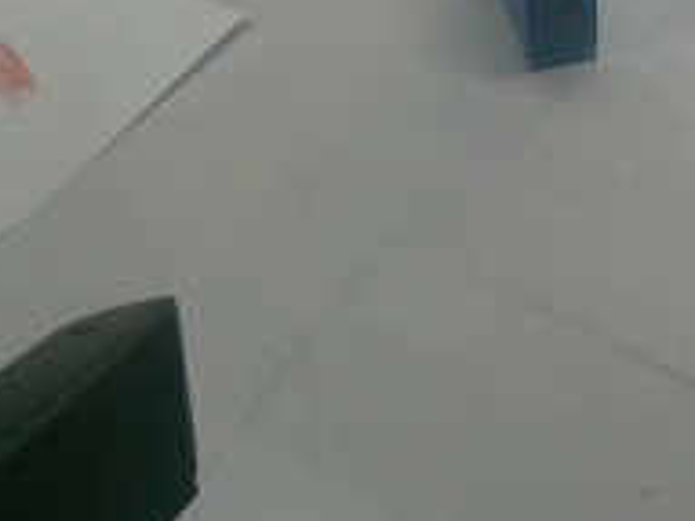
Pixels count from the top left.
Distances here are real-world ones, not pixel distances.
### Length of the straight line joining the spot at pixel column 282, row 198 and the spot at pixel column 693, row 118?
approx. 11.9 centimeters

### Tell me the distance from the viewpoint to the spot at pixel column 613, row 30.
approx. 23.7 centimeters

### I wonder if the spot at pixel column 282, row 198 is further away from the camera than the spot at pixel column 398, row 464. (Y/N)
Y

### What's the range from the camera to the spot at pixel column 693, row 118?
approx. 21.2 centimeters

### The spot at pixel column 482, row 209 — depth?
approx. 21.3 centimeters

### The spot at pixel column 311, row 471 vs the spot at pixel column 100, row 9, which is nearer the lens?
the spot at pixel column 311, row 471

